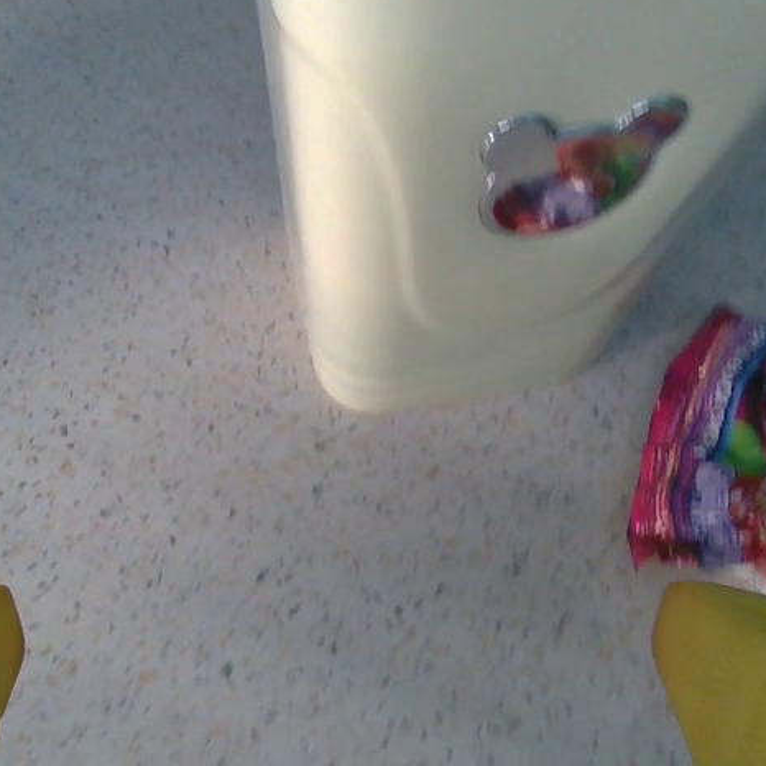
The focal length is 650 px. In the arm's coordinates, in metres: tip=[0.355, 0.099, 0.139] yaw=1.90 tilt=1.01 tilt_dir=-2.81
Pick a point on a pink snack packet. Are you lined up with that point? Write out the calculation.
Pink snack packet: pixel (752, 454)
Spot straight below the gripper: (338, 700)
Offset right in the image ≈ 0.129 m
Offset up in the image ≈ 0.064 m
Image right, in the arm's axes = (cos(yaw), sin(yaw)) = (cos(1.90), sin(1.90)) = (-0.323, 0.946)
Image up, in the arm's axes = (-sin(yaw), cos(yaw)) = (-0.946, -0.323)
Move = offset right · image right + offset up · image up = 0.129 · (-0.323, 0.946) + 0.064 · (-0.946, -0.323) = (-0.102, 0.101) m
Target = tip + move = (0.355, 0.099) + (-0.102, 0.101) = (0.253, 0.200) m
Length of the move = √((-0.102)² + 0.101²) = 0.144 m
Lined up (within 0.02 m)? 0.144 ≥ 0.02, so no
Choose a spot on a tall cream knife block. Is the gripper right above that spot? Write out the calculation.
Tall cream knife block: pixel (521, 160)
Spot straight below the gripper: (338, 700)
Offset right in the image ≈ 0.042 m
Offset up in the image ≈ 0.096 m
Image right, in the arm's axes = (cos(yaw), sin(yaw)) = (cos(1.90), sin(1.90)) = (-0.323, 0.946)
Image up, in the arm's axes = (-sin(yaw), cos(yaw)) = (-0.946, -0.323)
Move = offset right · image right + offset up · image up = 0.042 · (-0.323, 0.946) + 0.096 · (-0.946, -0.323) = (-0.104, 0.009) m
Target = tip + move = (0.355, 0.099) + (-0.104, 0.009) = (0.251, 0.108) m
Length of the move = √((-0.104)² + 0.009²) = 0.104 m
Lined up (within 0.02 m)? 0.104 ≥ 0.02, so no
